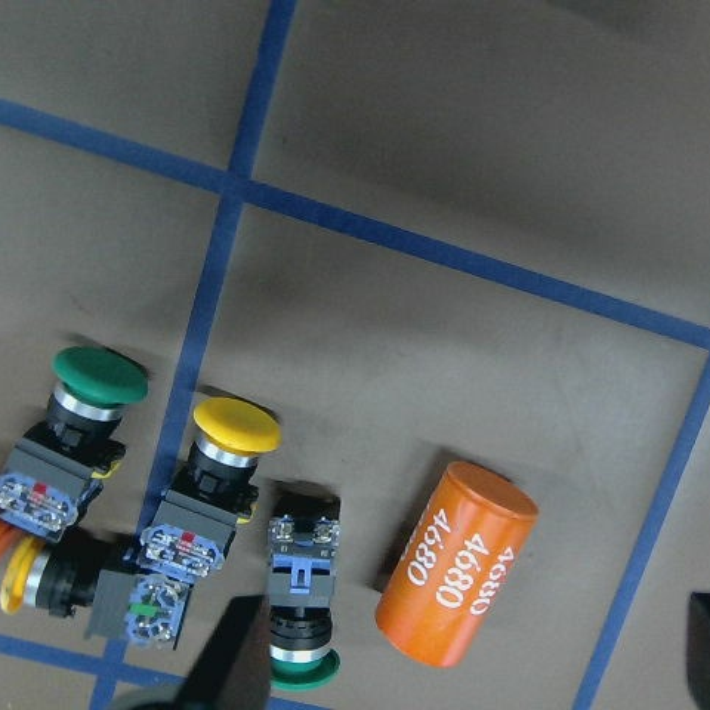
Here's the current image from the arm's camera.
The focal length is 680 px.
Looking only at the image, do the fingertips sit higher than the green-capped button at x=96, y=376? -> no
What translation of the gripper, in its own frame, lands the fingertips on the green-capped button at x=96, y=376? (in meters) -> 0.147 left, 0.037 up and 0.122 forward
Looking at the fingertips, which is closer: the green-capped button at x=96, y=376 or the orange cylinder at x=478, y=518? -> orange cylinder
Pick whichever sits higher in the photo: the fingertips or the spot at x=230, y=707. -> the fingertips
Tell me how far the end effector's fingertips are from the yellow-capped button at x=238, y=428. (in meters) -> 0.158
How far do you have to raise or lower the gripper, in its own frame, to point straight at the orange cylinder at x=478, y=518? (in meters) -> 0.024 down
